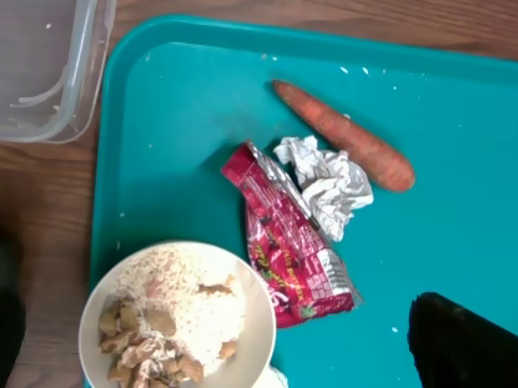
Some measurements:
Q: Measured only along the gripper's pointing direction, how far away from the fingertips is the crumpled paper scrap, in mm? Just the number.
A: 160
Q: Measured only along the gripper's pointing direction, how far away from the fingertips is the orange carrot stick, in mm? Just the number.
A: 189
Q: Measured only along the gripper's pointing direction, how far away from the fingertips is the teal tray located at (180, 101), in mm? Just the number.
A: 199
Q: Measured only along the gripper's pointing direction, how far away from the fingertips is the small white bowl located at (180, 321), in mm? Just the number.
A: 125
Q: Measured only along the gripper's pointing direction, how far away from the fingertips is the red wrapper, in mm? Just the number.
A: 147
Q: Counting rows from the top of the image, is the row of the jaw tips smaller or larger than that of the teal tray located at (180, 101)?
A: larger
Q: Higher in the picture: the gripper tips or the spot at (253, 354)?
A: the gripper tips
